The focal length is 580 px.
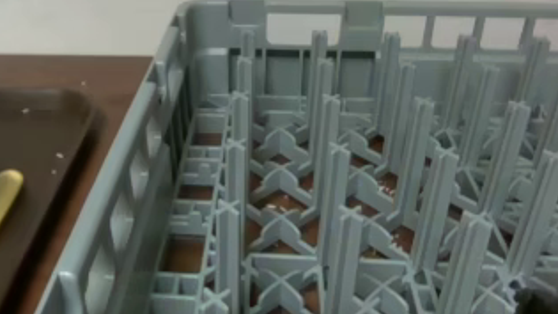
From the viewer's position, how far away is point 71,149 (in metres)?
0.444

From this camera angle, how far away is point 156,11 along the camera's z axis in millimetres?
587

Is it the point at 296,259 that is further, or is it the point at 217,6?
the point at 217,6

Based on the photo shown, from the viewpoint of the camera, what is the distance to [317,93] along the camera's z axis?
480mm

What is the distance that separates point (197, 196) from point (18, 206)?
0.124m

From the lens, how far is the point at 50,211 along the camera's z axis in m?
0.374

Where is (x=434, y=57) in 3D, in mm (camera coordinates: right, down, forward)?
(128, -83, 490)

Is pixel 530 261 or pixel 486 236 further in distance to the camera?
pixel 530 261

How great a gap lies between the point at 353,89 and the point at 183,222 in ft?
0.709

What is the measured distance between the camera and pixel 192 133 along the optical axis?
1.482ft

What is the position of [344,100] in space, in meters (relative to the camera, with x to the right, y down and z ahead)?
(0.055, -0.049, 0.504)

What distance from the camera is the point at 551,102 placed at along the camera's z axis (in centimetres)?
47.6

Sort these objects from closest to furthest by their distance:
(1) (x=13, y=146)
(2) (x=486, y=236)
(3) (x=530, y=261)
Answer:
(2) (x=486, y=236), (3) (x=530, y=261), (1) (x=13, y=146)

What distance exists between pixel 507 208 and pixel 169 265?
0.718 ft

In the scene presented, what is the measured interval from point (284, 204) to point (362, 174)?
56 millimetres

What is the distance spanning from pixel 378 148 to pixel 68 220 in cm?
23.9

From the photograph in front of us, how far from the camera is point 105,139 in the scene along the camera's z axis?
18.28 inches

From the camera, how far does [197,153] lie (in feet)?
1.402

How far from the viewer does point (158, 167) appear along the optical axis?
33.6cm

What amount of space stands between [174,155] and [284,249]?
0.319 ft

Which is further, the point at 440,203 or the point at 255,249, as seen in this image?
the point at 255,249

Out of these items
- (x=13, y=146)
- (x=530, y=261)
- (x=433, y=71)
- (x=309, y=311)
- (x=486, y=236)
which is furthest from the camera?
(x=433, y=71)

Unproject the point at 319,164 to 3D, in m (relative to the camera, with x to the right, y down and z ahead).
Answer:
(0.026, 0.004, 0.392)
